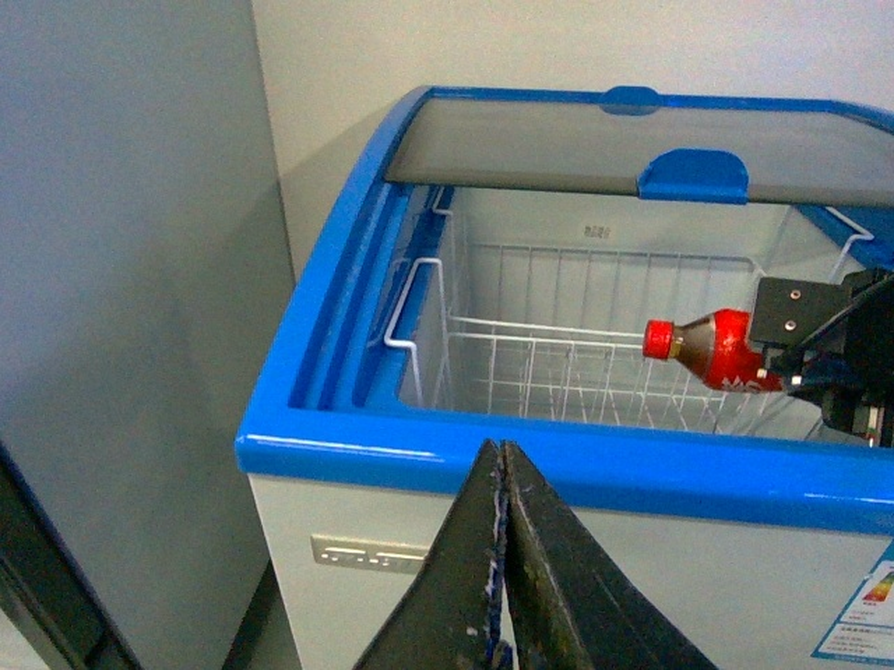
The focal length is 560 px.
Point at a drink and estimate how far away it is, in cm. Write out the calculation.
Pixel: (710, 349)
Opposite edges: (712, 313), (712, 388)
Size in pixels = 388 - 313 = 75 px
Real size ≈ 4.9 cm
Depth = focal length · real size / size in pixels = 560 · 4.9 / 75 = 36.6 cm
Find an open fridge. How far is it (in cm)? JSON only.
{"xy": [421, 448], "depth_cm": 25.7}
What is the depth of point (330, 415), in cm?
27.2
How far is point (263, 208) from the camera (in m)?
0.789
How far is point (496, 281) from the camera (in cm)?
79.1
